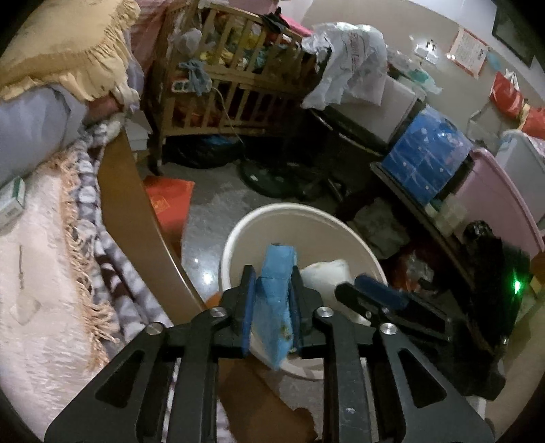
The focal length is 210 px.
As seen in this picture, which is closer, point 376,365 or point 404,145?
point 376,365

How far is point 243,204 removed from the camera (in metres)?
0.990

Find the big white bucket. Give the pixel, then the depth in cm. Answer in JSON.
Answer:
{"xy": [238, 232], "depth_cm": 26.0}

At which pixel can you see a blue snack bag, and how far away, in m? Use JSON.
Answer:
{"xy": [276, 300], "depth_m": 0.111}

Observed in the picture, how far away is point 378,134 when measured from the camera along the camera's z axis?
90.2 cm

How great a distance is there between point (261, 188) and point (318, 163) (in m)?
0.452

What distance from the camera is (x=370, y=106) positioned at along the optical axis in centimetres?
85.5

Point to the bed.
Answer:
(51, 290)

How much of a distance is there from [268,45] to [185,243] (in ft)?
3.081

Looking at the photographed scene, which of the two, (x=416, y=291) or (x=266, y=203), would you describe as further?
(x=266, y=203)

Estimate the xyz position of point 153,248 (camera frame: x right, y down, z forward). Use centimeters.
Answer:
(-12.7, 2.9, 20.3)

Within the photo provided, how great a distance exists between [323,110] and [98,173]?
3.132 ft

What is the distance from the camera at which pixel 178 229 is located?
25.18 inches

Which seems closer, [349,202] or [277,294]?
[277,294]

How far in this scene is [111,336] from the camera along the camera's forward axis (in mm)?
116

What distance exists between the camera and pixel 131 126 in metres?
0.765

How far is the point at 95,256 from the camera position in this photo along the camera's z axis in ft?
0.511

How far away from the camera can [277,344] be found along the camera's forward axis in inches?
3.77

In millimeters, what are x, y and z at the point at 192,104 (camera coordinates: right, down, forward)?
(-335, -516, 766)

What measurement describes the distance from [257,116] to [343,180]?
664 mm
